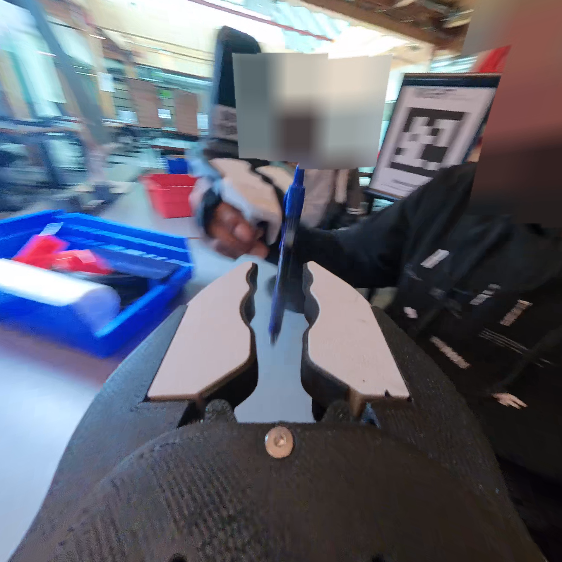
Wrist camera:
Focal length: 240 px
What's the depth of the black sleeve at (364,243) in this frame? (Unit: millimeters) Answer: 426 millimeters
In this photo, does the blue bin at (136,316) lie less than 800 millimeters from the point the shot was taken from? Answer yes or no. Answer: yes
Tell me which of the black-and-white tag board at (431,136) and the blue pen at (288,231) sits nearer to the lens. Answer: the blue pen
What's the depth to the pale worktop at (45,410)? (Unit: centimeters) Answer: 25.2 centimeters
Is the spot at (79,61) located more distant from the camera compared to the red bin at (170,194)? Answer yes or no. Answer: yes
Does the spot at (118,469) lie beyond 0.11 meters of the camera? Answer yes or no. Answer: no
